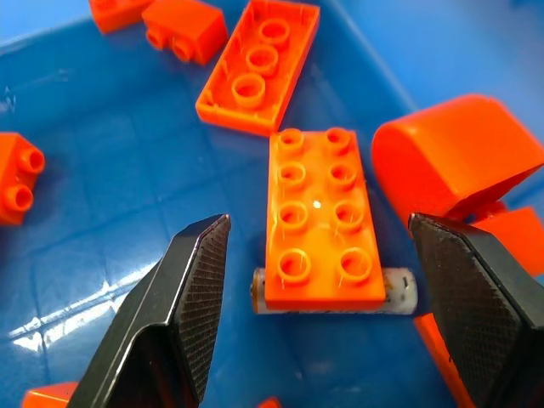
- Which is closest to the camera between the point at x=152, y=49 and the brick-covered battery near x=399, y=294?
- The brick-covered battery near x=399, y=294 is nearer.
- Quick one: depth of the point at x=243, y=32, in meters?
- Close to 0.139 meters.
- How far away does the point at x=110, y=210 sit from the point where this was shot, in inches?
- 5.0 inches, roughly.
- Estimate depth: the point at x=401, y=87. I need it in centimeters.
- Its depth is about 13.7 centimeters.
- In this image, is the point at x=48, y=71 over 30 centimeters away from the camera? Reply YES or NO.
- NO.
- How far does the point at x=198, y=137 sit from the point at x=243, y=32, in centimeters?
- My estimate is 4.8 centimeters.
